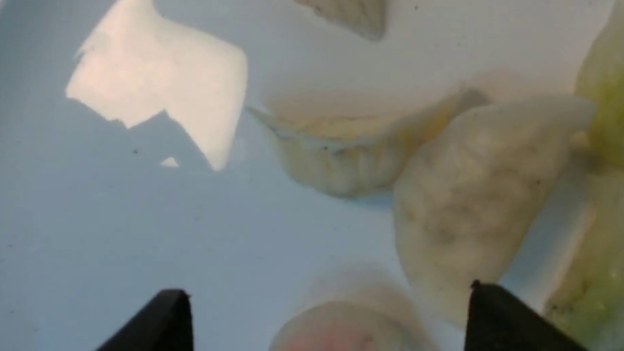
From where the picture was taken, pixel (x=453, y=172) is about 15.6 cm away.
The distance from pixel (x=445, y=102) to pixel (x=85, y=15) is 11.6 cm.
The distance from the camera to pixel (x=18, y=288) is 20.4 cm.
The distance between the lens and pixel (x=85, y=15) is 19.3 cm.
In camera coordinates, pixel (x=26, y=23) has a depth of 19.9 cm.
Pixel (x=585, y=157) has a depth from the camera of 15.9 cm.
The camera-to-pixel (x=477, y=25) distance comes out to 16.8 cm.
